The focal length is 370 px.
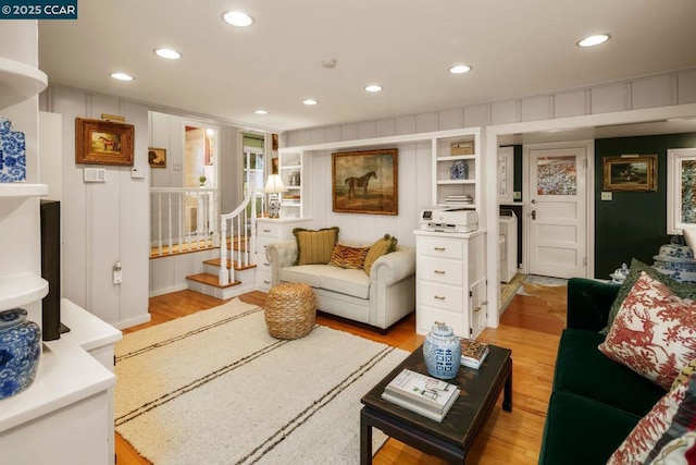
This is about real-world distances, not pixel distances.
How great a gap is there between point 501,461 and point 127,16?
2.91m

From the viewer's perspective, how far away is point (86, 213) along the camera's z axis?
3.30m

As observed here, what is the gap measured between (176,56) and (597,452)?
2936 mm

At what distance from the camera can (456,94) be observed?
325 centimetres

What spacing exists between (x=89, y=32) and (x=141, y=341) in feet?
7.86

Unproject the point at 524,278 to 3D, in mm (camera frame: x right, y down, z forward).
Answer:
(2714, 702, 5648)

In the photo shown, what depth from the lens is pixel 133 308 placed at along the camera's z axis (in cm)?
367

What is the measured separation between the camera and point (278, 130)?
5031 mm

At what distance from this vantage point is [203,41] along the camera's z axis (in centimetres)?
218

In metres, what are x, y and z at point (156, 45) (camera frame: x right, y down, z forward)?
(-1.16, -1.13, 2.23)

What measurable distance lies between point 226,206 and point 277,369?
193 inches

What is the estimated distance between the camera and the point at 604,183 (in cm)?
521

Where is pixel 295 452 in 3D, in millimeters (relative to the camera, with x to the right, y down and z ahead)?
(-263, 1095, 1833)

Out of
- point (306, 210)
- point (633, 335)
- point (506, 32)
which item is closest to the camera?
point (633, 335)

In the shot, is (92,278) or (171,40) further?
(92,278)

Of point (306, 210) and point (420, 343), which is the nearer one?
point (420, 343)

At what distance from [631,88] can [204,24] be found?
10.2 feet

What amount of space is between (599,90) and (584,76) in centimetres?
32

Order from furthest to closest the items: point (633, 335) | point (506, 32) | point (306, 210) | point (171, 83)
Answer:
point (306, 210), point (171, 83), point (506, 32), point (633, 335)

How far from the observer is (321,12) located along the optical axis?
6.05 feet

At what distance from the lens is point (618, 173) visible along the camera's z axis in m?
5.11

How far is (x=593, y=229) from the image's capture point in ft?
17.4

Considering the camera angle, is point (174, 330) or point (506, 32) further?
point (174, 330)
